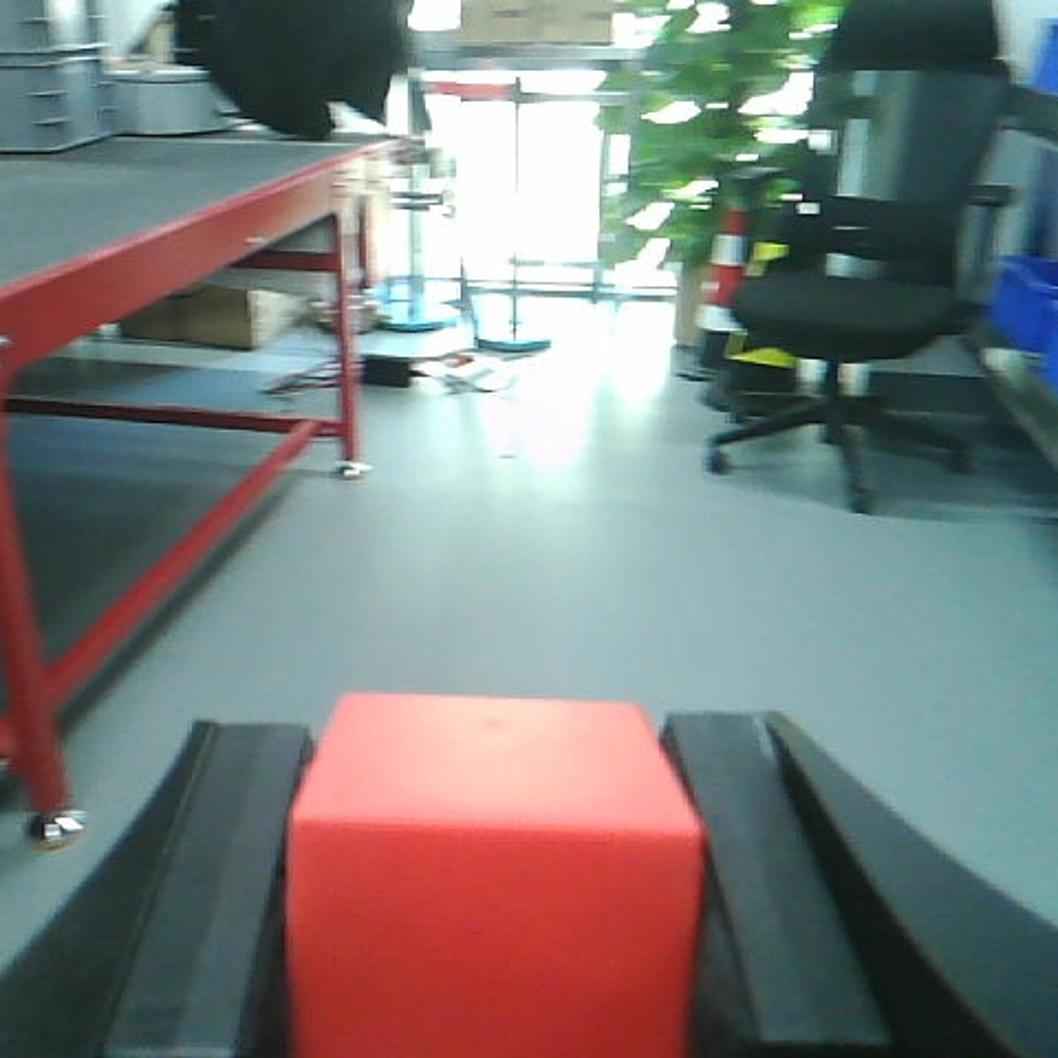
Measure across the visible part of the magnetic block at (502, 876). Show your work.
Real span ≈ 3.3 cm
Edge pixels: (289, 876), (702, 876)
Apparent span = 702 - 289 = 413 px
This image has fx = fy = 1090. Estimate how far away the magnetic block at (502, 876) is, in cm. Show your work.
Depth = focal length · real span / apparent span = 1090 · 3.3 / 413 = 8.7 cm
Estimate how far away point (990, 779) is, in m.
1.651
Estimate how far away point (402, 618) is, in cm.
211.7
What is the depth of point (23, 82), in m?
2.213
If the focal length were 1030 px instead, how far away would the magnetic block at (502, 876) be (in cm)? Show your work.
Depth = focal length · real span / apparent span = 1030 · 3.3 / 413 = 8.2 cm
